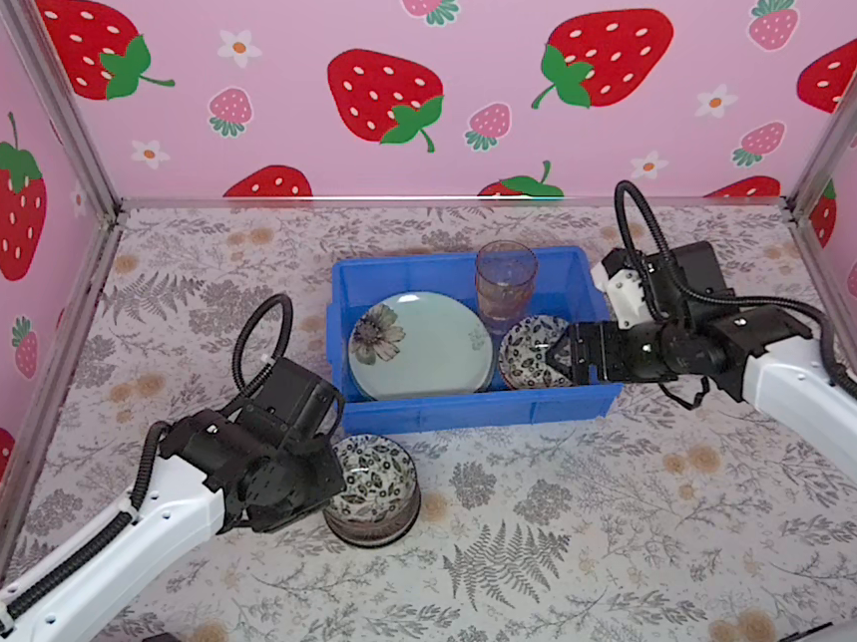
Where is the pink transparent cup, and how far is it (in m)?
(505, 269), 1.028 m
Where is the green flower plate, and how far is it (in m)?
(412, 345), 1.024 m
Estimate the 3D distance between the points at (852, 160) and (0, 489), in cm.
134.2
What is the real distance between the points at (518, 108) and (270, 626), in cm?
79.9
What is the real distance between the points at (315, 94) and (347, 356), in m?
0.41
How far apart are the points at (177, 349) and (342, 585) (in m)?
0.42
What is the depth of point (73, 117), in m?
1.11
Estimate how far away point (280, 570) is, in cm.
86.1
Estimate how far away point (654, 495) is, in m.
0.92
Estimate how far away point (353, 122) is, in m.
1.15
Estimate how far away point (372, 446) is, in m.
0.87
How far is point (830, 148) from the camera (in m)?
1.17
